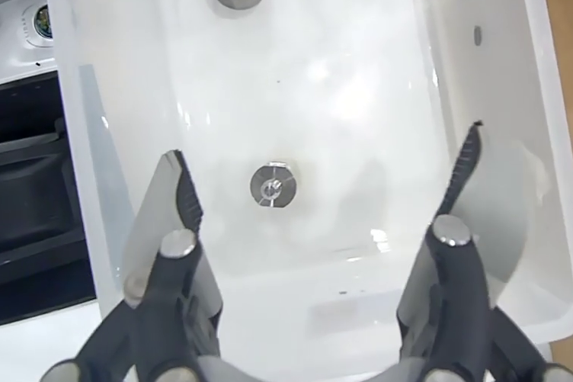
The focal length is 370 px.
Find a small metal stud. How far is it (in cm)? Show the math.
Pixel: (273, 186)
Edges: (250, 185), (296, 185)
Size in pixels = 296 - 250 = 46 px
True size ≈ 2.5 cm
Distance from the camera = focal length · true size / size in pixels = 370 · 2.5 / 46 = 20.1 cm
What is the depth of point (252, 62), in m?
0.234
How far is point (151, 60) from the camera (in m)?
0.227
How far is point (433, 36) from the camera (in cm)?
23.3
